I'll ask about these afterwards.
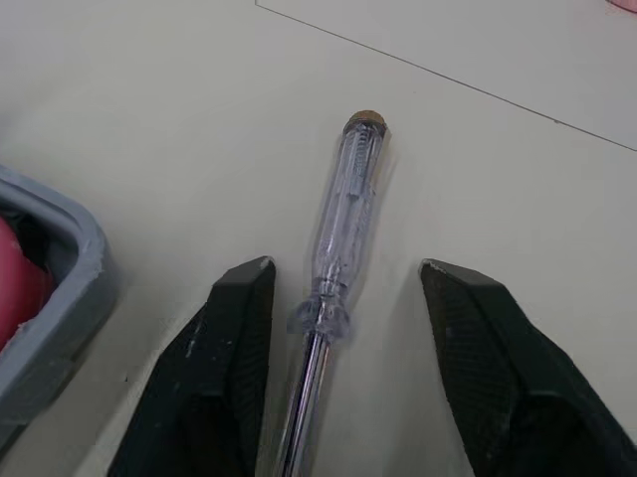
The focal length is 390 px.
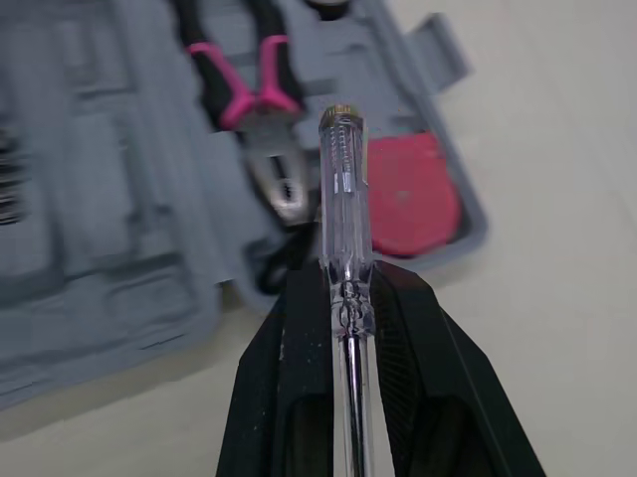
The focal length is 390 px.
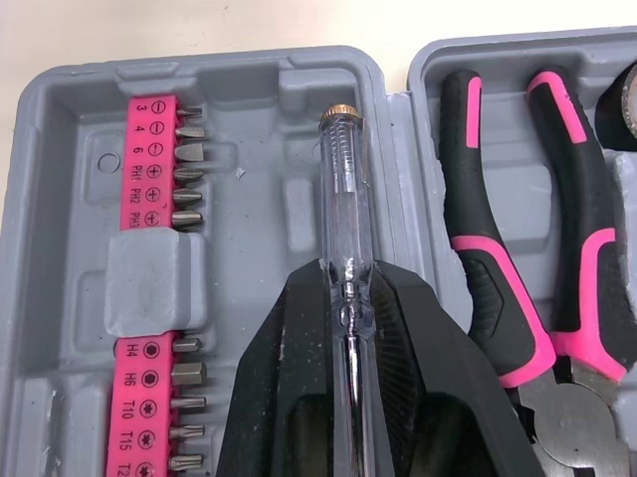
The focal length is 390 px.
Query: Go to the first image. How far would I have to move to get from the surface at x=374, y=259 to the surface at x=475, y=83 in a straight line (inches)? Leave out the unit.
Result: 3.6
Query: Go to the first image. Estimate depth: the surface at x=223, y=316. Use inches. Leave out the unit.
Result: 2.9
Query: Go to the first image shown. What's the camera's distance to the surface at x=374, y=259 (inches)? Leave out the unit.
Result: 4.2
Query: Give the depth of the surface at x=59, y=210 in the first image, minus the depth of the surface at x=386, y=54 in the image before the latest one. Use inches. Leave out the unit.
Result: -4.7
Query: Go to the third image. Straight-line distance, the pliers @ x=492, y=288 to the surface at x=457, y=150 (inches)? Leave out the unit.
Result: 1.7
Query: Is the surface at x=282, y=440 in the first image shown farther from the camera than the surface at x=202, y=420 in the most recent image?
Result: no
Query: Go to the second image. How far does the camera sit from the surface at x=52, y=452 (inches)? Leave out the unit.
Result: 5.3
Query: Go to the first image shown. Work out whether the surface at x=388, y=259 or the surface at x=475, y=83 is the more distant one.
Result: surface at x=475, y=83
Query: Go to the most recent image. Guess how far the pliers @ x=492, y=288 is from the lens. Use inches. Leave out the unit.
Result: 4.4
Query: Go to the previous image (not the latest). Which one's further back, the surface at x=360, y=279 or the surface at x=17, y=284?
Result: surface at x=17, y=284
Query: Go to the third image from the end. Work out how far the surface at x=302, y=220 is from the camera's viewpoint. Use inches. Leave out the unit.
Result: 4.3
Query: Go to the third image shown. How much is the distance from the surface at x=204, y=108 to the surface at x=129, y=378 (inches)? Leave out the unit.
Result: 3.6
